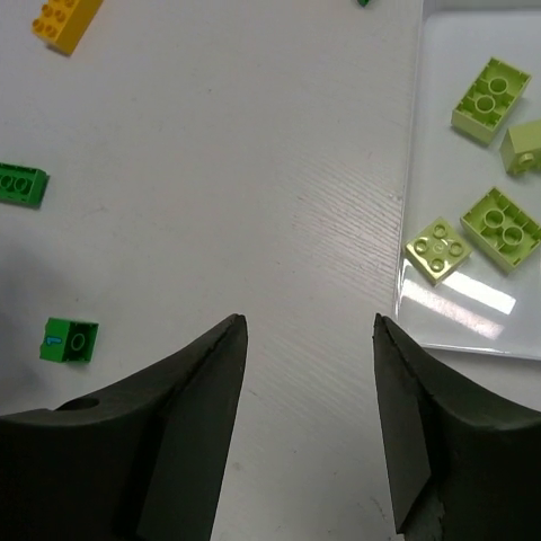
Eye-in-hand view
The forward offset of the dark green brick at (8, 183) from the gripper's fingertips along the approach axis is 9.0 inches.
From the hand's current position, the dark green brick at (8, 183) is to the left.
